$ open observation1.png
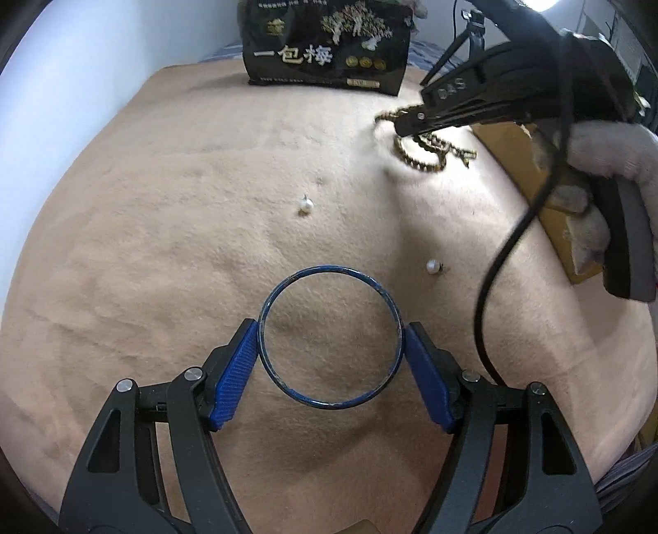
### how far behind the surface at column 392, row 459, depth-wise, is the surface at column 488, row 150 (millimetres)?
It's 157mm farther away.

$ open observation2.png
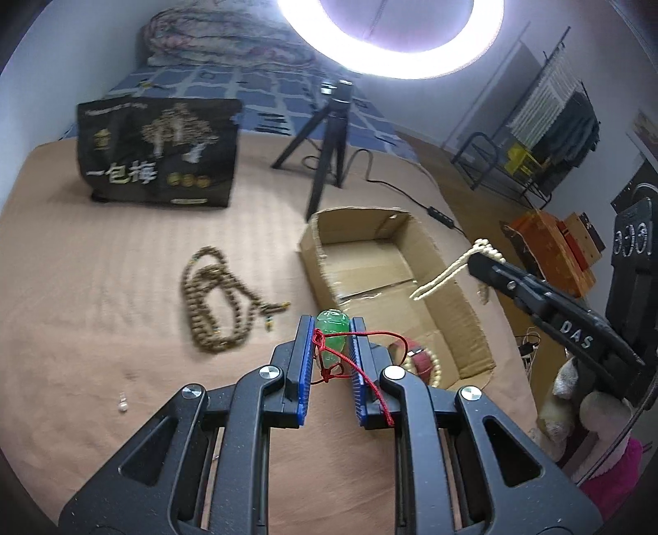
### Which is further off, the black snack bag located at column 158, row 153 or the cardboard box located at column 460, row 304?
The cardboard box lies farther out.

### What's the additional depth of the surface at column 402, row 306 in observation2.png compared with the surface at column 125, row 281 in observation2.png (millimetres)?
It's 112mm deeper.

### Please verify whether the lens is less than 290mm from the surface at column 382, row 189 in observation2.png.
No

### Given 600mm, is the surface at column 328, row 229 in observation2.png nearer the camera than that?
Yes

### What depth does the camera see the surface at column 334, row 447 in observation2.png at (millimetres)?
198mm.

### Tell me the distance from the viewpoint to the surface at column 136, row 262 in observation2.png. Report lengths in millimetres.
227mm or so.

